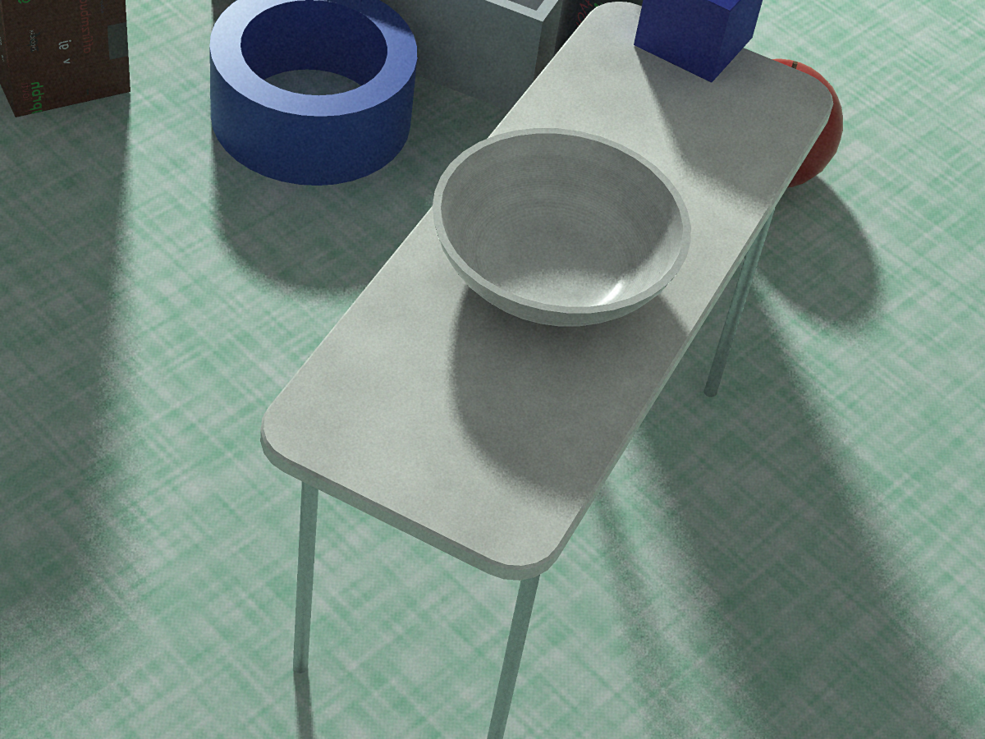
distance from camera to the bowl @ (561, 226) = 690 mm.
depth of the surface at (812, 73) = 956 mm.
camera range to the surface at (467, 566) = 806 mm.
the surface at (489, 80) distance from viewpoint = 994 mm.
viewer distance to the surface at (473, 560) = 596 mm.
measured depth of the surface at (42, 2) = 912 mm.
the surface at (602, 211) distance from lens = 692 mm.
